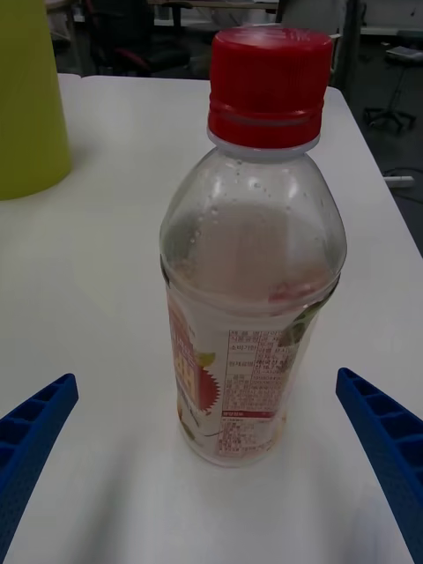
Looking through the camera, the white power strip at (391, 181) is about 2.141 metres away.
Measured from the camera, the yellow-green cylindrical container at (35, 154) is 0.410 metres away.
